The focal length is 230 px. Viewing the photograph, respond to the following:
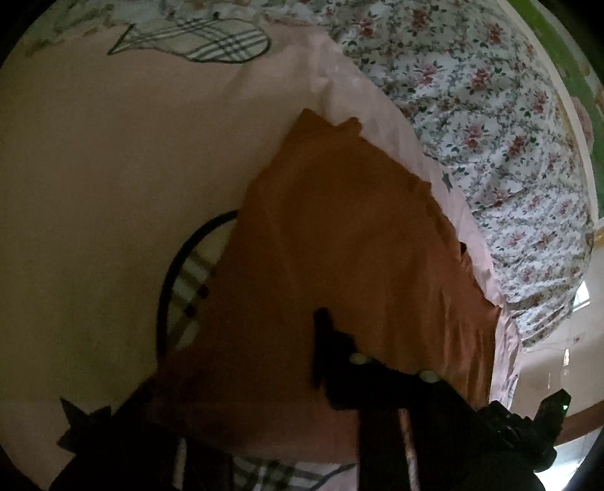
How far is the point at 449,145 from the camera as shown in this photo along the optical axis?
1.144 feet

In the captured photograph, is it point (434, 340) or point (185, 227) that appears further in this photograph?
point (434, 340)

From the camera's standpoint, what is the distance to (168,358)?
88mm

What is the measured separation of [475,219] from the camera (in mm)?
410

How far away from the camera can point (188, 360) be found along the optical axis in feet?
0.296

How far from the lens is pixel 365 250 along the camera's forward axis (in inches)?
6.75

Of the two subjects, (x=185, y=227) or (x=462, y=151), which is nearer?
(x=185, y=227)

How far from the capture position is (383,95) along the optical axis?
0.322 metres

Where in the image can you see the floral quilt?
[491,131]

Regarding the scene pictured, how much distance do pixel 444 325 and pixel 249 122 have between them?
0.275 metres

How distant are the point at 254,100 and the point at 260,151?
62mm

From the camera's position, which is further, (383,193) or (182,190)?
(383,193)

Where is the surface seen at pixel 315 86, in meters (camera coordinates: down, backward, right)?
(-0.184, -0.227, 0.017)

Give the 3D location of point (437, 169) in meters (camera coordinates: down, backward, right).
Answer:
(-0.132, -0.342, 0.235)

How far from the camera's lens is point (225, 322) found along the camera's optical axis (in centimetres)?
10.4

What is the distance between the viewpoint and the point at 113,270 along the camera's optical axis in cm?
8.6

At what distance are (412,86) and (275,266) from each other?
0.403 metres

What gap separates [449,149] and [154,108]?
45.7cm
